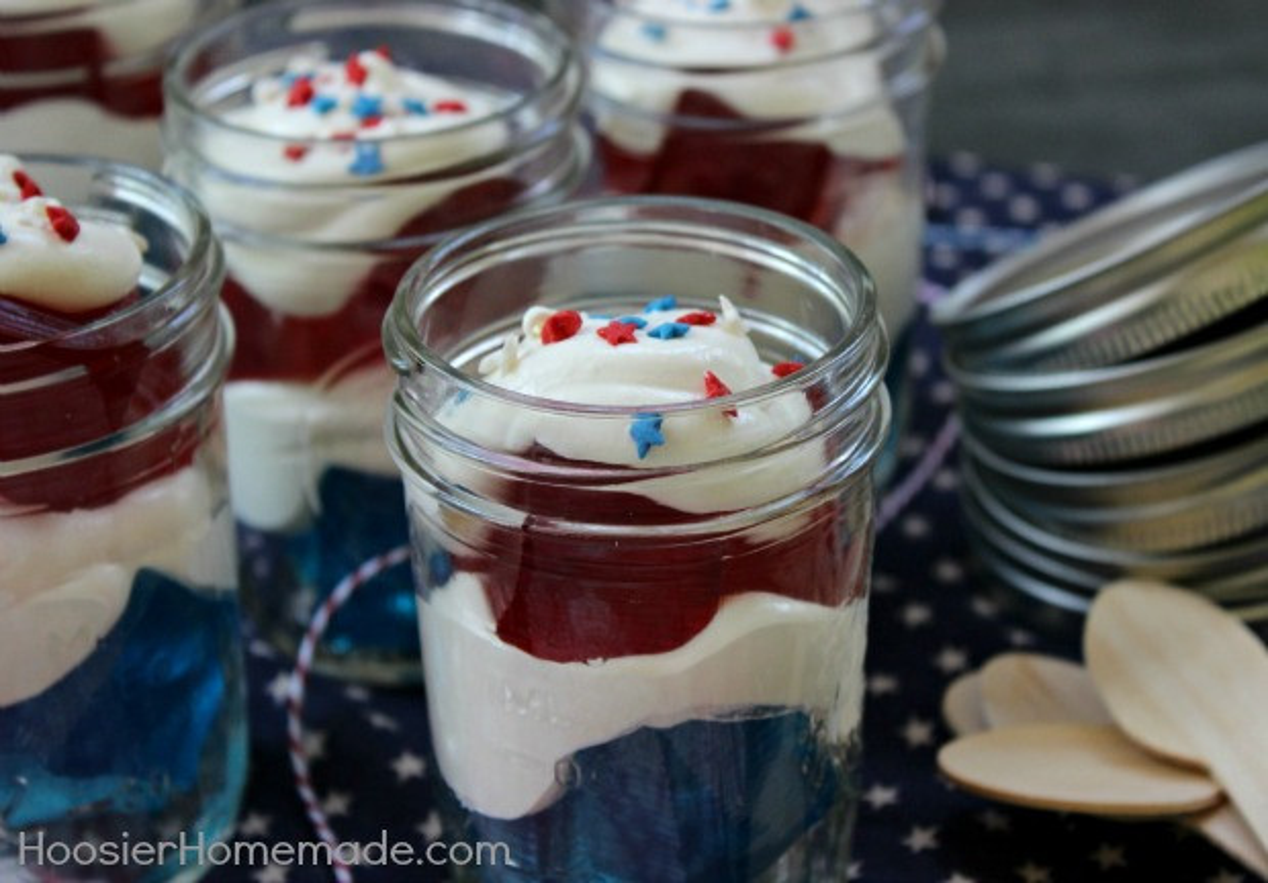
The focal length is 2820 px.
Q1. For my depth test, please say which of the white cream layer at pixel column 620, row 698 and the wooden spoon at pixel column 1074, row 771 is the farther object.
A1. the wooden spoon

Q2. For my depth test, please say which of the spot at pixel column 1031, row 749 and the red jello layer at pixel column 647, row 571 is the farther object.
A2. the spot at pixel column 1031, row 749

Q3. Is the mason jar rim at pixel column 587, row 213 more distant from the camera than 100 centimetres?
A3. no

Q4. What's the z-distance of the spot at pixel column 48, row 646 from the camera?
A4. 42.5 centimetres

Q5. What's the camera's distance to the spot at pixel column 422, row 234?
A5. 48.0 centimetres

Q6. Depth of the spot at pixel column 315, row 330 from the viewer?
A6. 48.4 centimetres

